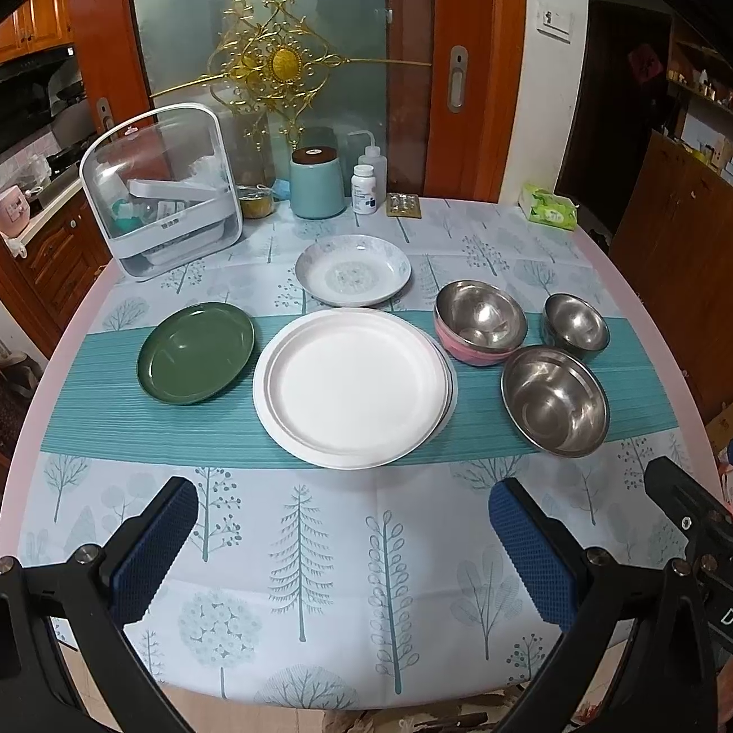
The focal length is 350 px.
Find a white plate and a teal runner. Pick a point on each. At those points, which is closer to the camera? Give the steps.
White plate: at (349, 270), depth ≈ 53.9 cm
Teal runner: at (102, 416), depth ≈ 40.4 cm
Compare the depths: 40.4 < 53.9
Closer: teal runner
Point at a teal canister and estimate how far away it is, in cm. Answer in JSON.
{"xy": [315, 171], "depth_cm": 56.3}
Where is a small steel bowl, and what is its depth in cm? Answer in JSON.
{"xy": [484, 319], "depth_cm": 42.3}
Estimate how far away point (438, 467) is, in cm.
35.7
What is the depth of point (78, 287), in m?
1.26
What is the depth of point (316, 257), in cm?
54.7
